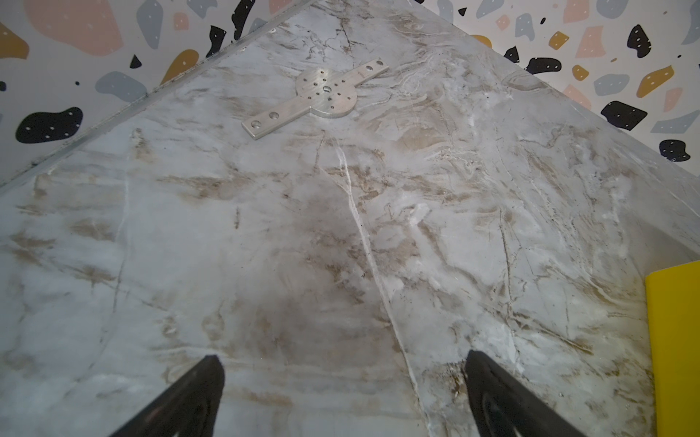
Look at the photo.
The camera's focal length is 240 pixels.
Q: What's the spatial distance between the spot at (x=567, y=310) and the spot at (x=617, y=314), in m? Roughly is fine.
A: roughly 0.06 metres
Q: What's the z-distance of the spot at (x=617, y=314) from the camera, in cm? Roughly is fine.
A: roughly 24 centimetres
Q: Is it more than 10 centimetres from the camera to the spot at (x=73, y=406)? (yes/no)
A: yes
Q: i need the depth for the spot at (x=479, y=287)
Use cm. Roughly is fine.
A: roughly 21 centimetres
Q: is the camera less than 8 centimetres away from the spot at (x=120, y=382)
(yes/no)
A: no
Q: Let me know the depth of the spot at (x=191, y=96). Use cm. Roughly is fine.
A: roughly 23 centimetres
